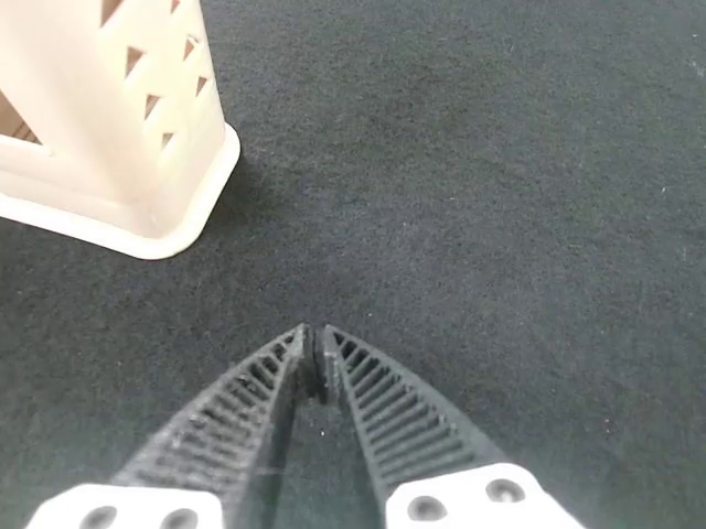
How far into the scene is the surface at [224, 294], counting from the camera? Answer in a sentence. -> Its depth is about 17.7 centimeters.
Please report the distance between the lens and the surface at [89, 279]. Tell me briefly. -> Somewhere near 17.7 centimeters.
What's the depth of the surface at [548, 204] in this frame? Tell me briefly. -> About 20.2 centimeters from the camera.
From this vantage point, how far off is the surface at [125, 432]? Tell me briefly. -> Maybe 15.6 centimeters.
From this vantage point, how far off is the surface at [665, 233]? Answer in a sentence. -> Its depth is about 19.9 centimeters.
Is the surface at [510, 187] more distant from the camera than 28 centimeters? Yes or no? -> no
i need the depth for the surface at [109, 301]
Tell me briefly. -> 17.4 centimeters, roughly.
